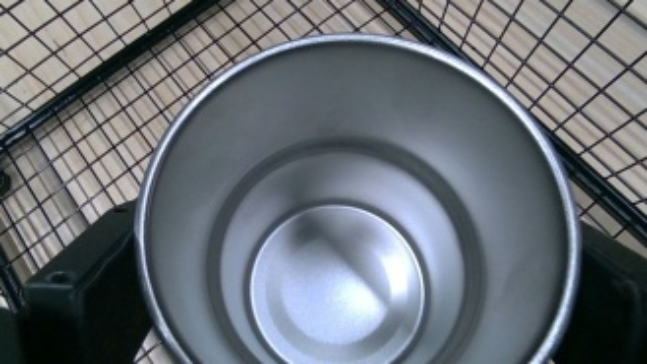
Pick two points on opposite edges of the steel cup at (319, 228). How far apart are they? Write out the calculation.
Actual size ~ 6.8 cm
Edge pixels: (136, 228), (577, 228)
Size in pixels = 577 - 136 = 441 px
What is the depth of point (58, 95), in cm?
19.3
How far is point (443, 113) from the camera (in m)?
0.08
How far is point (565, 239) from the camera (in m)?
0.07
